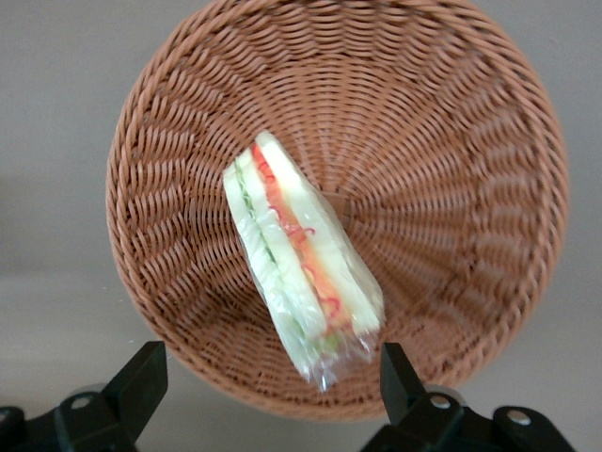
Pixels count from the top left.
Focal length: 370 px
[request] Figure out the distance from the fingertips to the sandwich. (Unit: centimetres)
[reply] approx. 5.1 cm
[request] In the end effector frame, what up/down move lines me up with the basket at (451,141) (centimetres)?
[reply] up 9.8 cm
[request] If you want to line up with the basket, is it a left or a right move?
[reply] right
